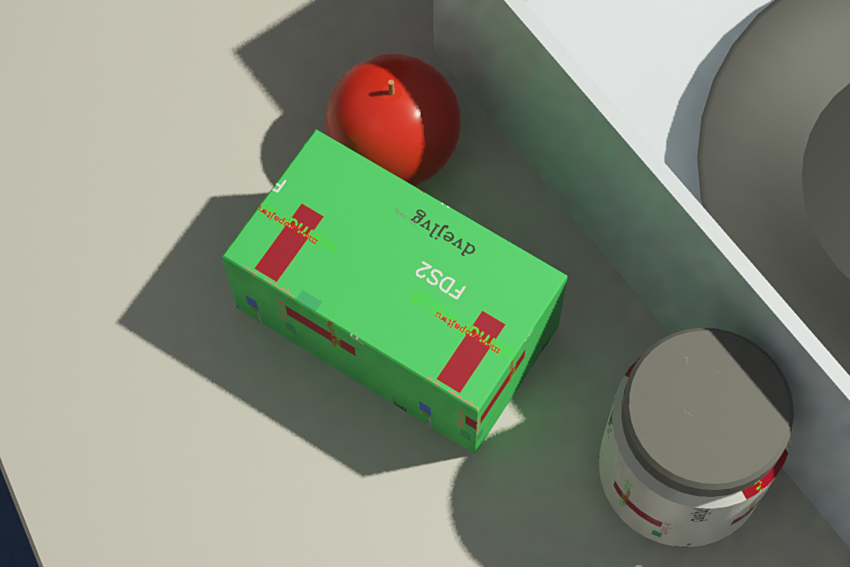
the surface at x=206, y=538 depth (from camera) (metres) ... 0.80
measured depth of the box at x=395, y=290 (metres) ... 0.77
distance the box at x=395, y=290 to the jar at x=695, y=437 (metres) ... 0.15
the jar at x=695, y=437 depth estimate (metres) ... 0.72
